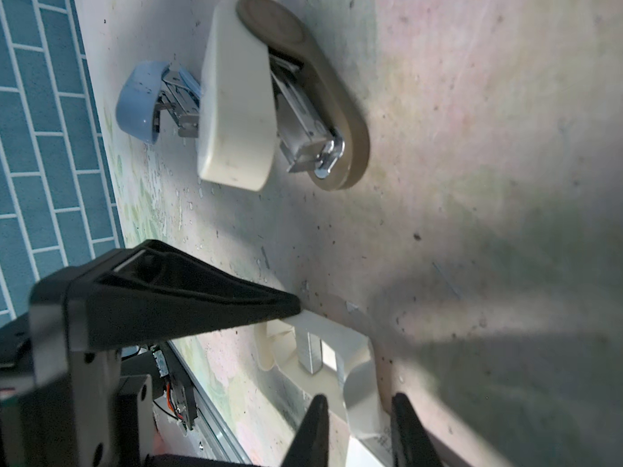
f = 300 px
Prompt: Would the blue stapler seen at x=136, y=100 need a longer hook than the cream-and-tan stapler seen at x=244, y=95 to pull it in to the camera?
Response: Yes

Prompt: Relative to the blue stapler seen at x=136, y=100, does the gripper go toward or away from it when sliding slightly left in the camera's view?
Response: Toward

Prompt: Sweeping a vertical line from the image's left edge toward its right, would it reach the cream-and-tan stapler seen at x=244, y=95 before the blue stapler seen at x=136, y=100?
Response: No

